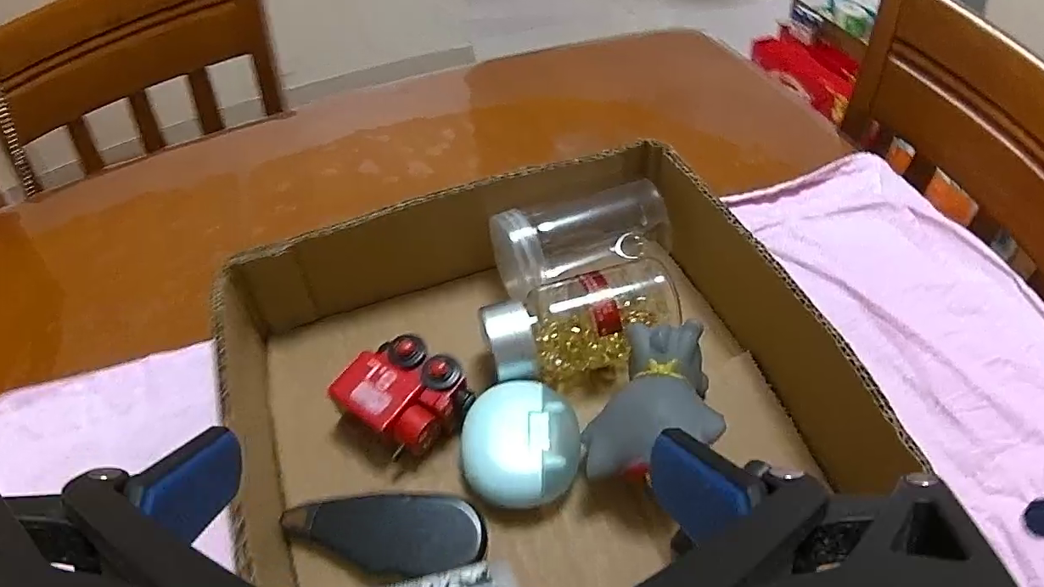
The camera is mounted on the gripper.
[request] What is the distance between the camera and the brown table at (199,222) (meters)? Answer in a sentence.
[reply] Measured from the camera, the brown table at (199,222) is 0.450 meters away.
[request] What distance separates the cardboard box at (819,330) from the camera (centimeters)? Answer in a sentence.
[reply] The cardboard box at (819,330) appears at a camera distance of 23.7 centimeters.
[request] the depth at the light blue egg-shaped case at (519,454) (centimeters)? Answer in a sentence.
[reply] The light blue egg-shaped case at (519,454) lies at roughly 25.2 centimeters from the camera.
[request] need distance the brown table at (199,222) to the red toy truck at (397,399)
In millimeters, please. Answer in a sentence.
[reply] distance from the brown table at (199,222) to the red toy truck at (397,399) is roughly 259 millimeters
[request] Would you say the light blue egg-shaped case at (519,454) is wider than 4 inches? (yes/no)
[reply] No.
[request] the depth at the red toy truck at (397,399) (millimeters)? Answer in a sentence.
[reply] The camera sees the red toy truck at (397,399) at a depth of 276 millimeters.
